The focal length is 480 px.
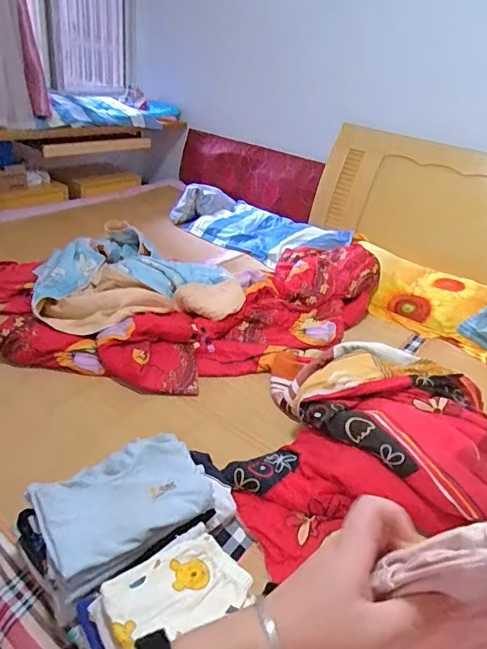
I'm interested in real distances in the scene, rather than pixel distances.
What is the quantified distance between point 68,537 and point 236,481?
36.1 centimetres

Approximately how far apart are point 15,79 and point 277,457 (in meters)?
1.751

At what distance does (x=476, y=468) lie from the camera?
1.030 meters

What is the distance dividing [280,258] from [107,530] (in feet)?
4.811

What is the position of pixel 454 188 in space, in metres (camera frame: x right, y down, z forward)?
(0.956, -0.618, 2.196)

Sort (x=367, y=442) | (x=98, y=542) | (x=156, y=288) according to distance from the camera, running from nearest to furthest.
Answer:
(x=98, y=542) < (x=367, y=442) < (x=156, y=288)

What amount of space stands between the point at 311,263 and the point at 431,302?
485 millimetres

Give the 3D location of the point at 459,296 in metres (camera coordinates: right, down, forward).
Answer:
(0.843, -0.108, 1.891)

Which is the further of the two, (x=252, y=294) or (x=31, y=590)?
(x=252, y=294)

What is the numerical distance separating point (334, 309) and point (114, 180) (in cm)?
158.4

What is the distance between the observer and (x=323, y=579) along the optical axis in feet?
1.054

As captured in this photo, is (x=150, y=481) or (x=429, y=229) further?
(x=429, y=229)

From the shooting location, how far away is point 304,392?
46.98 inches

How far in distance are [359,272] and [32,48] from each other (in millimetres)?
1593

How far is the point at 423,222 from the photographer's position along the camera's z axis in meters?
2.307

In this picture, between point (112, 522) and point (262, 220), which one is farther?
point (262, 220)

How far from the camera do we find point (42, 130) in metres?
2.126

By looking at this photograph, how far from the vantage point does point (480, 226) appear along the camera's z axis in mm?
2234

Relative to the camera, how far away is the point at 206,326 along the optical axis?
151.3 cm

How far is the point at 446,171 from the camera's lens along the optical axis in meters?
2.166

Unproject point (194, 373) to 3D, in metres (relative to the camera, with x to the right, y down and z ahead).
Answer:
(-0.142, 0.142, 1.391)

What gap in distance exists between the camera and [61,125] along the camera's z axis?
86.20 inches

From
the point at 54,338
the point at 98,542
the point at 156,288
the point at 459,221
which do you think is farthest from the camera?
the point at 459,221
